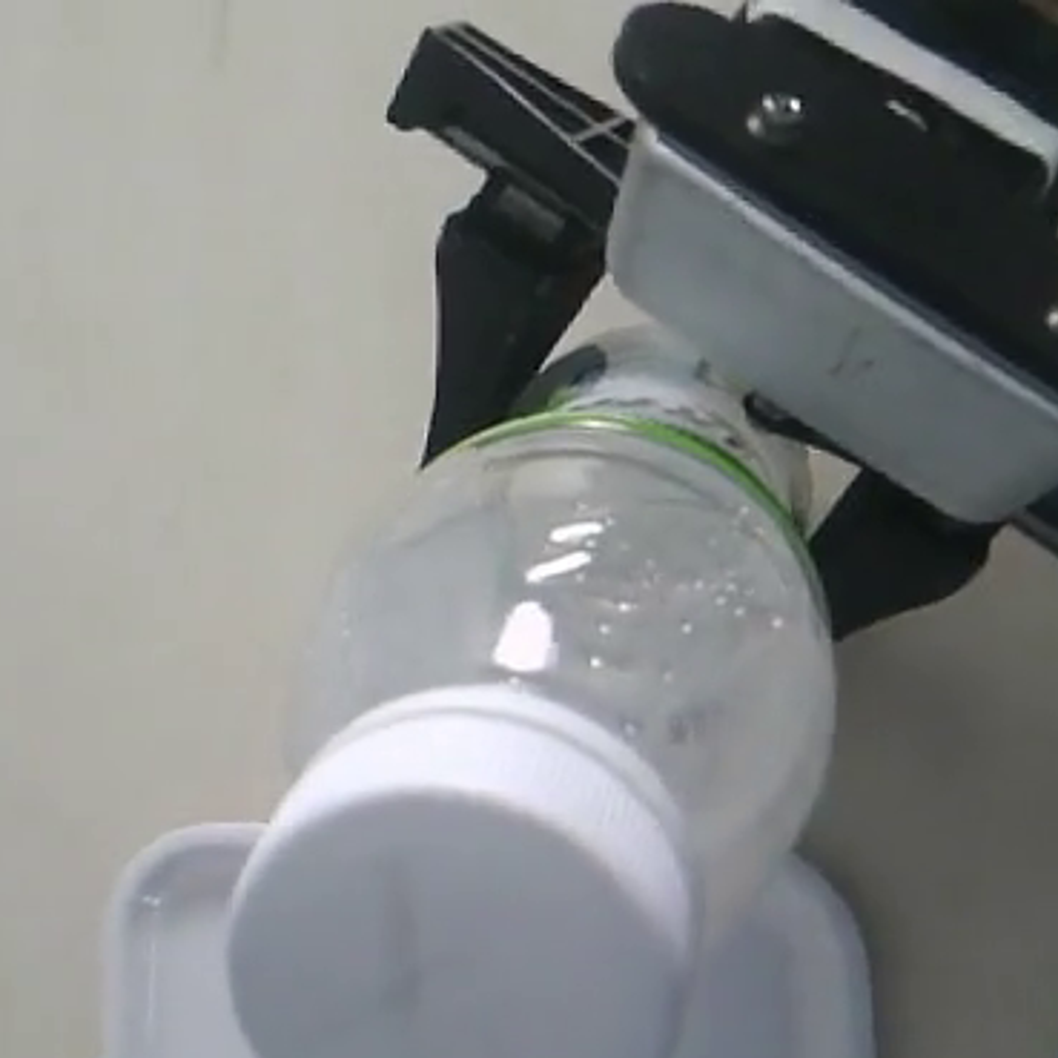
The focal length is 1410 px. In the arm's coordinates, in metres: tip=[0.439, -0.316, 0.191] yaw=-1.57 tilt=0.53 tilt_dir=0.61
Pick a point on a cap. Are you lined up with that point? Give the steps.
Cap: pixel (457, 933)
Where the gripper would land: (537, 1000)
Gap right in the picture: about -0.003 m
Gap up in the picture: about 0.007 m
Picture right, in the arm's axes = (cos(yaw), sin(yaw)) = (cos(-1.57), sin(-1.57)) = (0.001, -1.000)
Picture up, in the arm's axes = (-sin(yaw), cos(yaw)) = (1.000, 0.001)
Move = gap right * picture right + gap up * picture up = -0.003 * (0.001, -1.000) + 0.007 * (1.000, 0.001) = (0.007, 0.003) m
Target = tip + move = (0.439, -0.316) + (0.007, 0.003) = (0.446, -0.313) m
Length of the move = sqrt(0.007^2 + 0.003^2) = 0.008 m
Lined up (within 0.02 m)? 0.008 < 0.02, so yes
